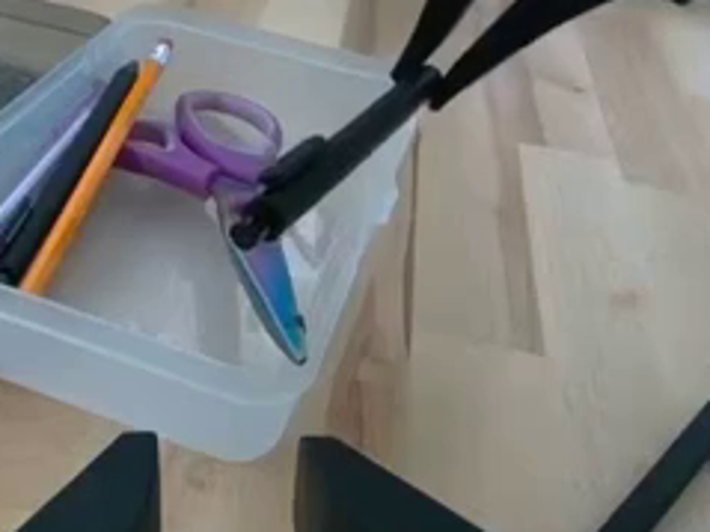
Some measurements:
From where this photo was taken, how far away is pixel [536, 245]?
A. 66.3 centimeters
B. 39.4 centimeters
B.

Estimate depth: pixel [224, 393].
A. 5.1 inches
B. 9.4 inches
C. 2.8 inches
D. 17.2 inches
B.

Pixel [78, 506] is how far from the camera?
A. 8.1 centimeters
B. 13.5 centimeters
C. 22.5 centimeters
A.

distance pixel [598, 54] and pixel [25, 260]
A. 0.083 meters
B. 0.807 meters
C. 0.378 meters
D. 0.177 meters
C.

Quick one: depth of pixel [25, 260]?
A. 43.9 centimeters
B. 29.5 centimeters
B.

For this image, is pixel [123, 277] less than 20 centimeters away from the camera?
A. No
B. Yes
A.

